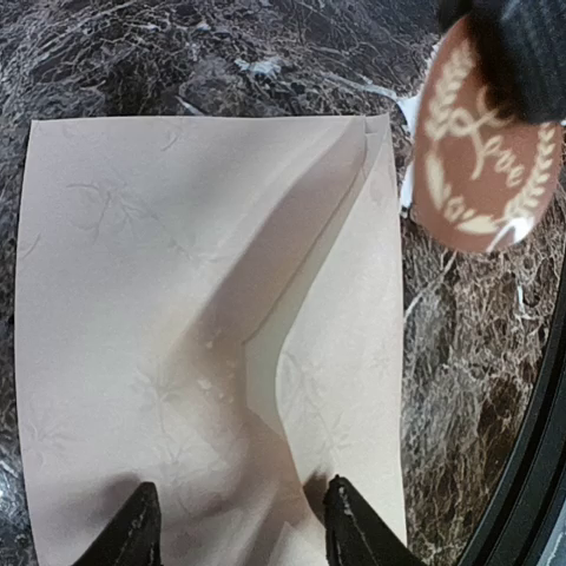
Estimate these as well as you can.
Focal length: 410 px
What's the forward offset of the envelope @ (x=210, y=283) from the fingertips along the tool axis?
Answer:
4.0 cm
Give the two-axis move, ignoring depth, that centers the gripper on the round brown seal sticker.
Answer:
2.7 cm to the right; 8.3 cm up
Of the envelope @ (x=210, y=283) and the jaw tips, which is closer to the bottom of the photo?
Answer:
the jaw tips
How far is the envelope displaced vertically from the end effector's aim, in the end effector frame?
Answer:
4.2 cm up
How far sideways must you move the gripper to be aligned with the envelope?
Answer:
1.0 cm to the left
